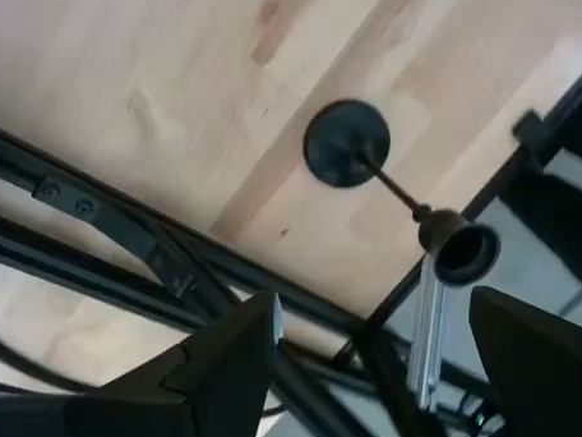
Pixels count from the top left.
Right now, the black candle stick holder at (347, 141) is 0.214 m from the gripper tips.
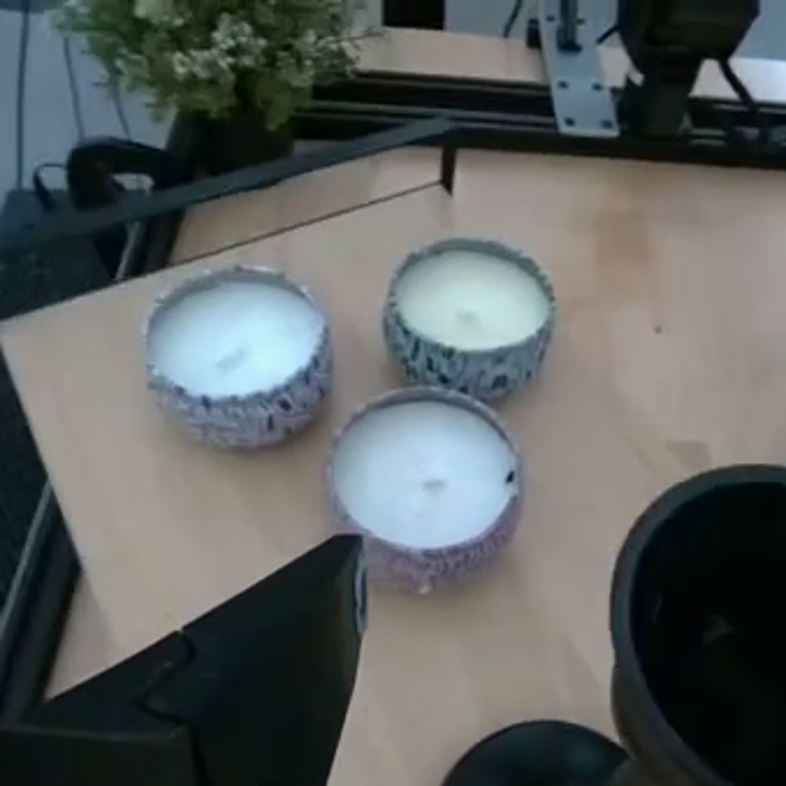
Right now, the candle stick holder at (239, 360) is 0.166 m from the gripper tips.
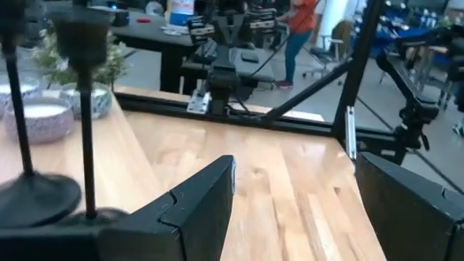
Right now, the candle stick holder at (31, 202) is 0.226 m from the gripper tips.
